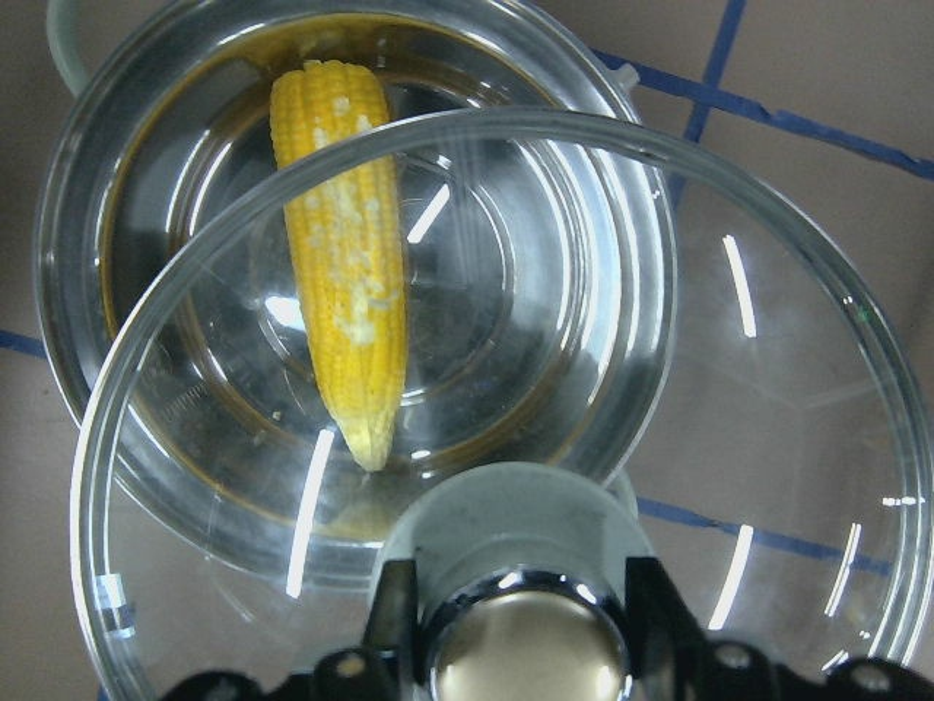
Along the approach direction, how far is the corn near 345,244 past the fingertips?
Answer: About 13.8 centimetres
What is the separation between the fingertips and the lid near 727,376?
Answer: About 28.8 centimetres
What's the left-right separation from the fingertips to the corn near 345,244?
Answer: 6.6 centimetres left
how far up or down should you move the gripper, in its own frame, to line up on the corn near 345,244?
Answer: 9.0 centimetres up
